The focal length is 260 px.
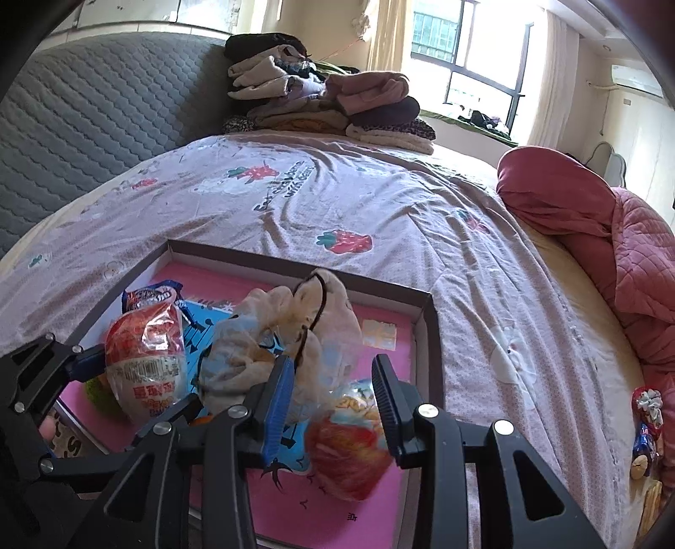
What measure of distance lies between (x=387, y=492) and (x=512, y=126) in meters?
3.687

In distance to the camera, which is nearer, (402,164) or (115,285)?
(115,285)

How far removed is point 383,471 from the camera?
0.116 metres

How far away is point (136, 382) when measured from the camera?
0.331 ft

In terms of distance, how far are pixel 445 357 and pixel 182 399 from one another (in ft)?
0.686

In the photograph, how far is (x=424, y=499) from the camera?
45 millimetres

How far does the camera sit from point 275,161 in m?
0.537

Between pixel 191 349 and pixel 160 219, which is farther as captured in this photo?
pixel 160 219

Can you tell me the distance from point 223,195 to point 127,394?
383mm

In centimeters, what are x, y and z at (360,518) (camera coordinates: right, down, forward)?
(1.5, 13.1, 11.0)

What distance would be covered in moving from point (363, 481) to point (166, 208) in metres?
0.455

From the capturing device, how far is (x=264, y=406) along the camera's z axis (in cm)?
7.9

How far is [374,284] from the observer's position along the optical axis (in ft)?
0.788

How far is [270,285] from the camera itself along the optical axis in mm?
255

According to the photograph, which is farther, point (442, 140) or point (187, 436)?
point (442, 140)

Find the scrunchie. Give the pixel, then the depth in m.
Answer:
(287,334), 0.136 m

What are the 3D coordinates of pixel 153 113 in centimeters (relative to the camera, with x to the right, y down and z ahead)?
(-65.4, -65.7, 58.3)

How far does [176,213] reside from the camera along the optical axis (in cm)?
34.2

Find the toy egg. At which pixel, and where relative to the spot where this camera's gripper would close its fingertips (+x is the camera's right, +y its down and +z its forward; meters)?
(146, 358), offset (-0.101, -0.003, -0.021)
